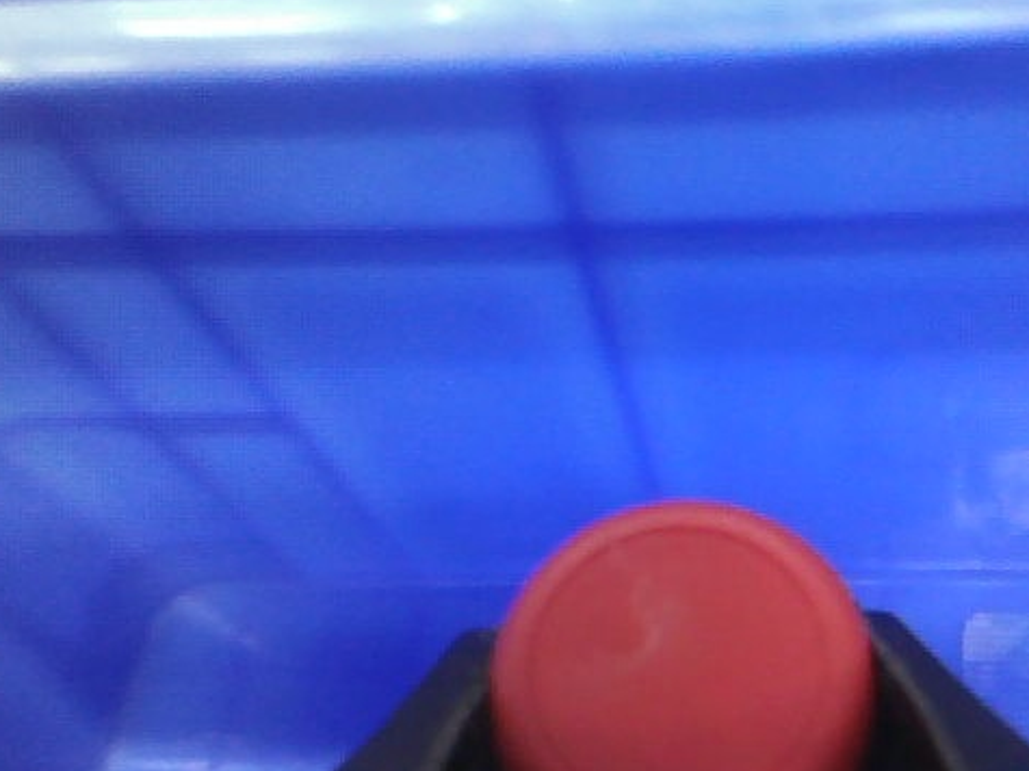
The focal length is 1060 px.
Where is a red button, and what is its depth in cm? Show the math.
Pixel: (685, 681)
Endpoints: (492, 696), (871, 696)
Apparent size = 871 − 492 = 379 px
Physical size ≈ 3.5 cm
Depth = focal length × physical size ÷ apparent size = 1060 × 3.5 ÷ 379 = 9.8 cm
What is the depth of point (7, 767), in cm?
21.2
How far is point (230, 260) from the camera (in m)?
0.150
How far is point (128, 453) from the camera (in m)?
0.201
